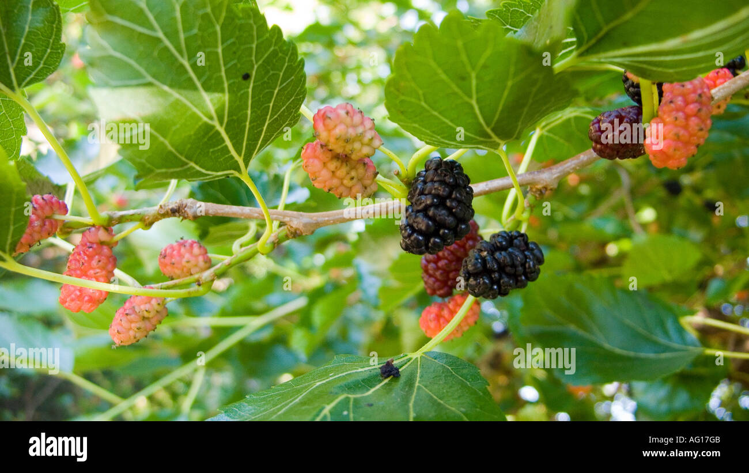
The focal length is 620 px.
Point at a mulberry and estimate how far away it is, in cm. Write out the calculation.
Location: (437, 208)
Edge pixels: (420, 254), (454, 161)
Size in the image = sqrt((454 - 420)^2 + (254 - 161)^2) = 99 px
Physical size: about 2.2 cm
Depth = focal length * physical size / size in the image = 620 * 2.2 / 99 = 13.8 cm
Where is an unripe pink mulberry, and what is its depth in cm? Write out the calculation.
Location: (90, 269)
Edge pixels: (75, 311), (103, 227)
Size in the image = sqrt((103 - 75)^2 + (311 - 227)^2) = 89 px
Physical size: about 2.1 cm
Depth = focal length * physical size / size in the image = 620 * 2.1 / 89 = 14.6 cm
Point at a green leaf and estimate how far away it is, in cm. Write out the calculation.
Location: (375, 394)
Edge pixels: (211, 419), (485, 388)
Size in the image = sqrt((485 - 211)^2 + (419 - 388)^2) = 276 px
Physical size: about 6.0 cm
Depth = focal length * physical size / size in the image = 620 * 6.0 / 276 = 13.5 cm
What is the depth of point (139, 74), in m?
0.118
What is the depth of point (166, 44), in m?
0.118
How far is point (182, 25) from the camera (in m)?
0.118
